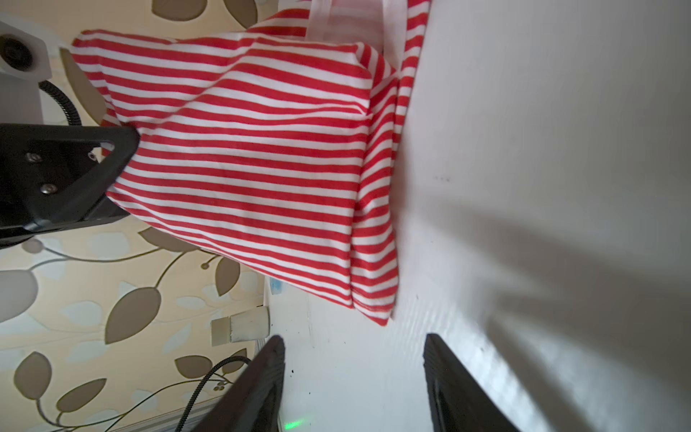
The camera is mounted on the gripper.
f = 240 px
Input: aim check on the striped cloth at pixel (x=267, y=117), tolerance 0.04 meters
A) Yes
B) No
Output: B
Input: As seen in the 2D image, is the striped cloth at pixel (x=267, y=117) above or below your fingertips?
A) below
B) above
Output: B
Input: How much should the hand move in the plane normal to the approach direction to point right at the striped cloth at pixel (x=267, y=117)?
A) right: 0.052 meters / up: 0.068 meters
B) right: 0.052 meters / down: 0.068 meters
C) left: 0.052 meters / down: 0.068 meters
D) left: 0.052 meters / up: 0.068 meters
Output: D
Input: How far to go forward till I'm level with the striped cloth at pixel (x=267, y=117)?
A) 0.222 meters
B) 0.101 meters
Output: B
